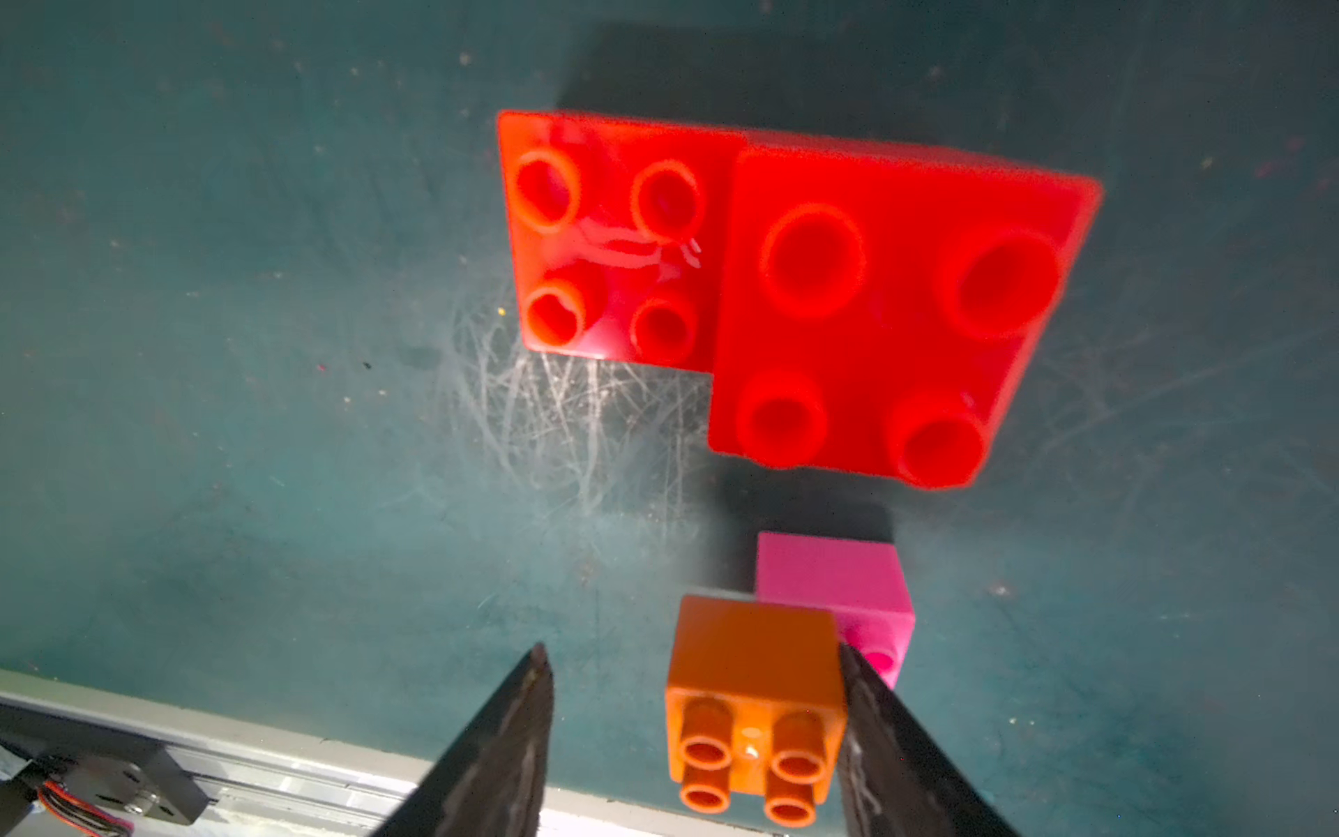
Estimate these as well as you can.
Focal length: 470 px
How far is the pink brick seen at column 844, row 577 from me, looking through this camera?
9.9 cm
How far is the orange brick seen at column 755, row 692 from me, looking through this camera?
8.1 cm
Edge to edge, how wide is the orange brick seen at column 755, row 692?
3.1 cm
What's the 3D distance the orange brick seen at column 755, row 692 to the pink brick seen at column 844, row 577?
3.1 cm
